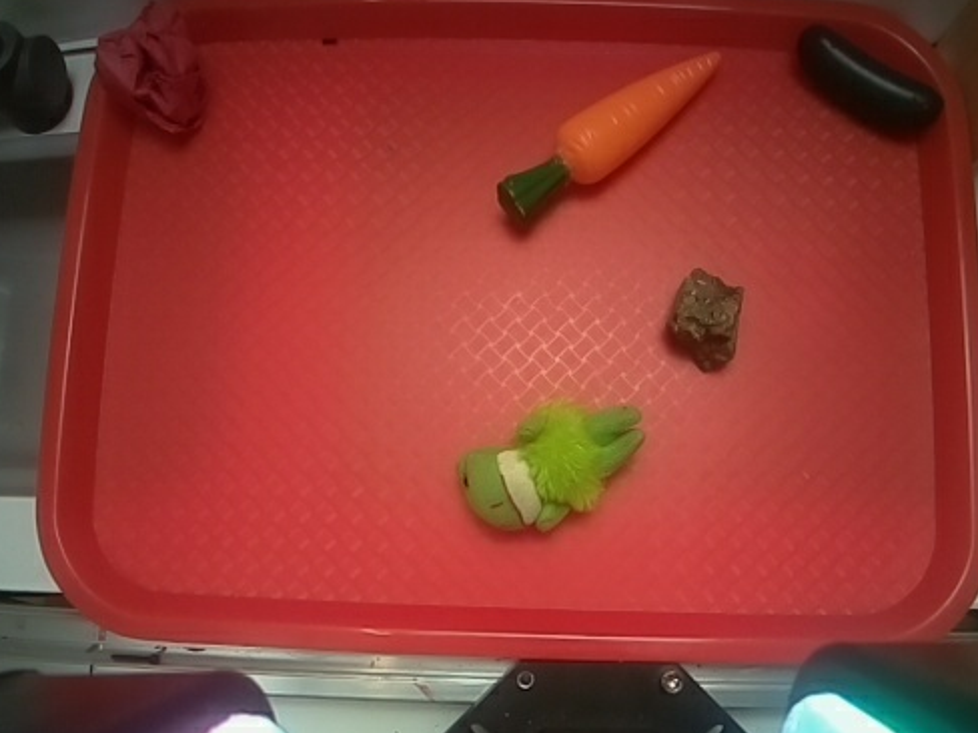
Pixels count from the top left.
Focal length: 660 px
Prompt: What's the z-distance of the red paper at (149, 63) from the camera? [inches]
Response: 11.0in

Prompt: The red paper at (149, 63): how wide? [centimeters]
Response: 4.0cm

